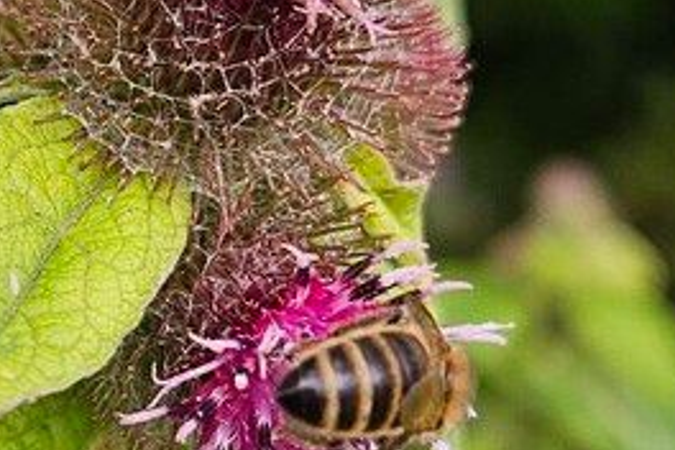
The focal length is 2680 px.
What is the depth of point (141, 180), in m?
0.158
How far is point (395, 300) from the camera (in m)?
0.157
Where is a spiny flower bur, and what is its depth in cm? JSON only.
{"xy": [239, 16], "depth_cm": 15.6}
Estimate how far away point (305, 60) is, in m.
0.157
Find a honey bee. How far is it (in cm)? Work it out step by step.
Location: (377, 382)
Edge pixels: (279, 402), (466, 361)
Apparent span = √((466 - 279)² + (402 - 361)²) = 191 px
True span ≈ 1.1 cm
Distance = focal length · true span / apparent span = 2680 · 1.1 / 191 = 15.4 cm
